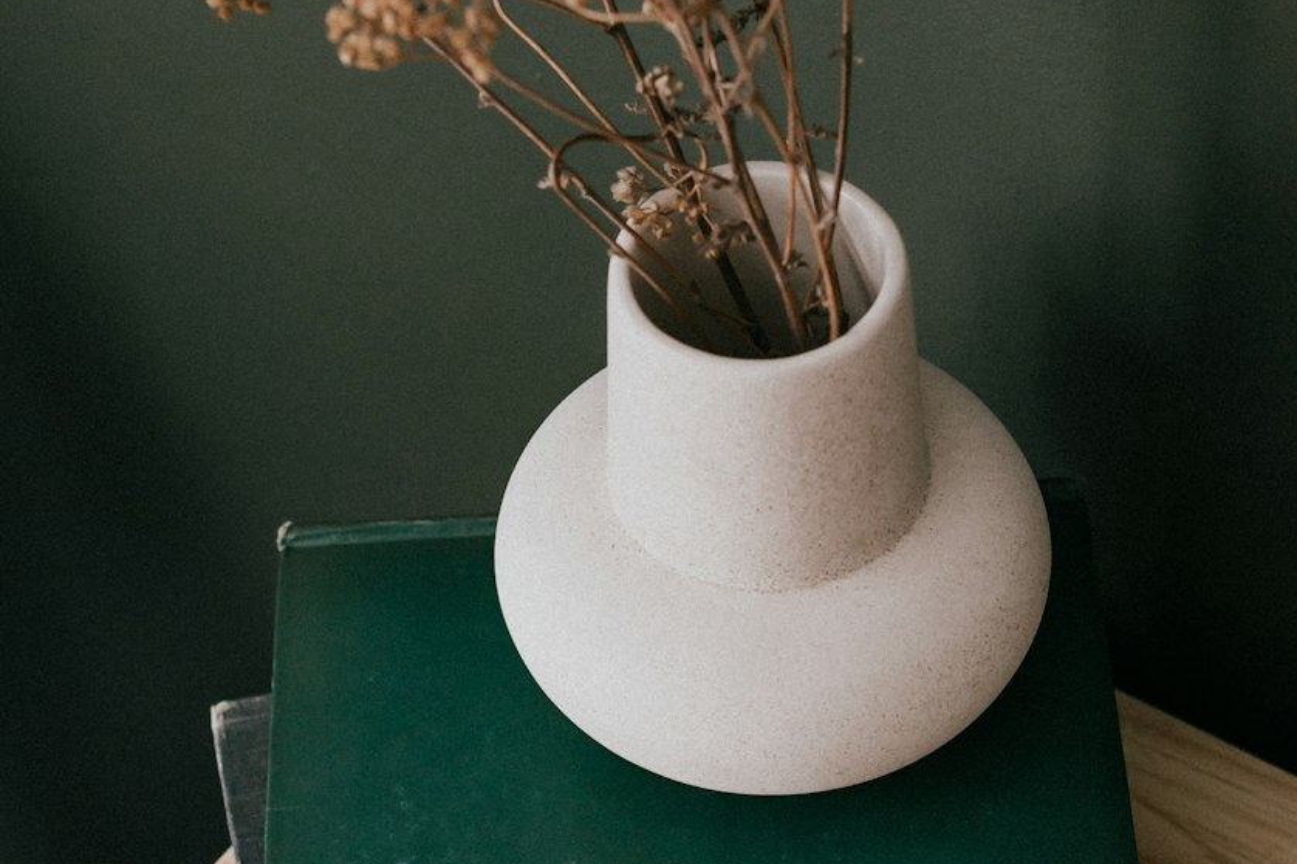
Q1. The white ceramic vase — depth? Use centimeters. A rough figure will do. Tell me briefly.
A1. Depth: 79 cm.

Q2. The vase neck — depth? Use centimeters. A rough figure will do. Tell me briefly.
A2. Depth: 77 cm.

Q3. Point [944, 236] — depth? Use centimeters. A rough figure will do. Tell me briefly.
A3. Depth: 92 cm.

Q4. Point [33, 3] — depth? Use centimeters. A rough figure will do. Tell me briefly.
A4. Depth: 105 cm.

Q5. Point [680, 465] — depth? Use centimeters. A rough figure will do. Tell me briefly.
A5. Depth: 78 cm.

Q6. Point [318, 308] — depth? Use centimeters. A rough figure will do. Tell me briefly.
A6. Depth: 108 cm.

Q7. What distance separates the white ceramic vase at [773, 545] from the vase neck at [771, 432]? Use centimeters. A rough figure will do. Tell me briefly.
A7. The distance is about 3 cm.

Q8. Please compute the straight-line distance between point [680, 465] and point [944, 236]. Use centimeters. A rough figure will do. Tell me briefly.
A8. The distance is about 17 cm.

